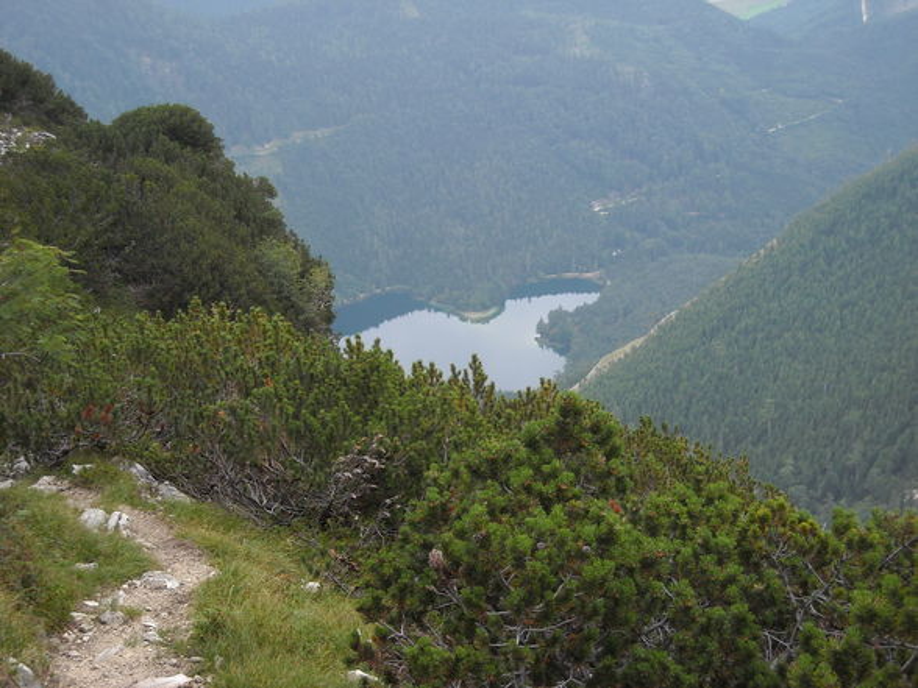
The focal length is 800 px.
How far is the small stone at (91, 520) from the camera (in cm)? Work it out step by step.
Edges: (79, 518), (107, 518)
Real span ~ 31.4 cm
Span in the image = 107 - 79 = 28 px
Depth = focal length * real span / span in the image = 800 * 31.4 / 28 = 897.1 cm
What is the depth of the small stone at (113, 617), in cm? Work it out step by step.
Edges: (97, 617), (126, 617)
Real span ~ 26.1 cm
Span in the image = 126 - 97 = 29 px
Depth = focal length * real span / span in the image = 800 * 26.1 / 29 = 720.0 cm
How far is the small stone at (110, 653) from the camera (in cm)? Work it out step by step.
Edges: (94, 660), (123, 645)
Real span ~ 27.2 cm
Span in the image = sqrt((123 - 94)**2 + (660 - 645)**2) = 33 px
Depth = focal length * real span / span in the image = 800 * 27.2 / 33 = 659.4 cm
